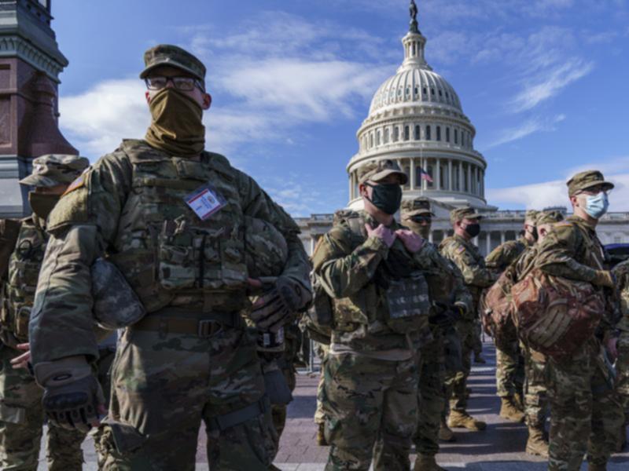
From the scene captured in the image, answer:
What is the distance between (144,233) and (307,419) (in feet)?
15.8

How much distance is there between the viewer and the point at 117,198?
8.05 ft

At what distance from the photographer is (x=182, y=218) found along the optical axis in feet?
8.15

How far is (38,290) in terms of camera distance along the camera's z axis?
2.20m

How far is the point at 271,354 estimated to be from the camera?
8.89ft

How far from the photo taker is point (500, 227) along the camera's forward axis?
6431 centimetres

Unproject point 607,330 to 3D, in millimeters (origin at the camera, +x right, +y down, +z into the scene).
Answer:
(2198, 711, 4270)

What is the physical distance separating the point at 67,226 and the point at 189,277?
529 millimetres

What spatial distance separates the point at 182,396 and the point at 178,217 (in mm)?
766

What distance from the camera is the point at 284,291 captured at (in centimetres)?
258

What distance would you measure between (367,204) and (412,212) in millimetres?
1664

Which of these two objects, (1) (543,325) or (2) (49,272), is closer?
(2) (49,272)

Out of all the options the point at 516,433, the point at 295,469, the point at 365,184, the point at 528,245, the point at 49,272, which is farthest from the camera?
the point at 528,245

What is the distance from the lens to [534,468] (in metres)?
4.80

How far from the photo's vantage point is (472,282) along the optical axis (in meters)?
6.94

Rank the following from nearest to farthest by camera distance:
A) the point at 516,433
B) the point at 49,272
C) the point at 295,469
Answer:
the point at 49,272, the point at 295,469, the point at 516,433

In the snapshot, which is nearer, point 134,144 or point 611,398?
point 134,144

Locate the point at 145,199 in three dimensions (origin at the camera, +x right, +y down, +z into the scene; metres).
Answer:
(-0.73, -0.16, 2.47)

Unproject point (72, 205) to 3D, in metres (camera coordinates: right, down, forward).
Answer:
(-0.99, -0.12, 2.33)

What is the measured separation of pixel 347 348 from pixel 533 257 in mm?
1747

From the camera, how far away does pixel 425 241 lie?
3.85 meters

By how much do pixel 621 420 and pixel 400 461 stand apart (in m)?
1.77

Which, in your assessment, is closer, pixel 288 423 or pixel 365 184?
pixel 365 184
